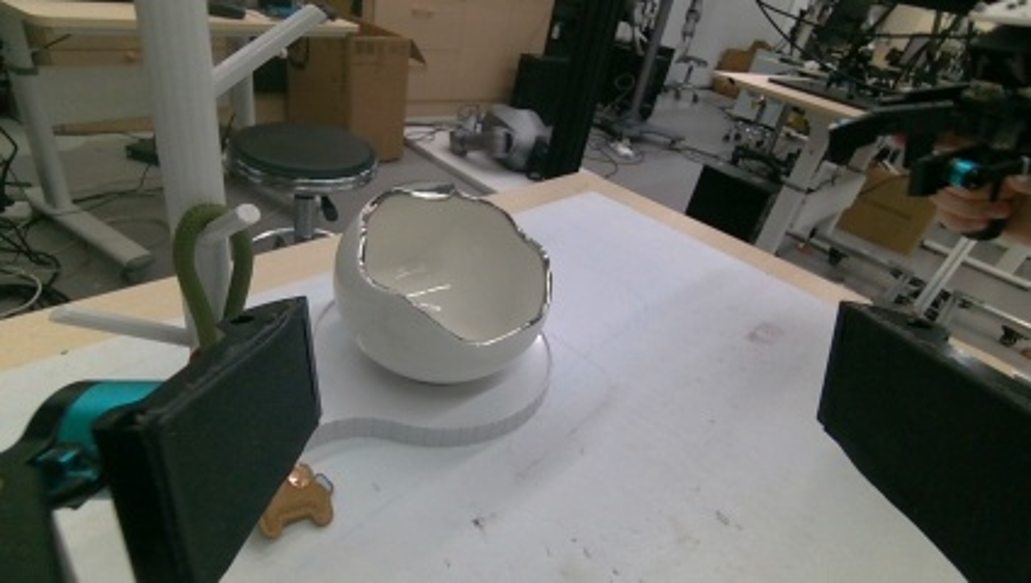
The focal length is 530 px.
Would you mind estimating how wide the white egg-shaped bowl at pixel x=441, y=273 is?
The white egg-shaped bowl at pixel x=441, y=273: about 133 millimetres.
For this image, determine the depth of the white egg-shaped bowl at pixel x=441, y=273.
The camera is 371 millimetres from the white egg-shaped bowl at pixel x=441, y=273.
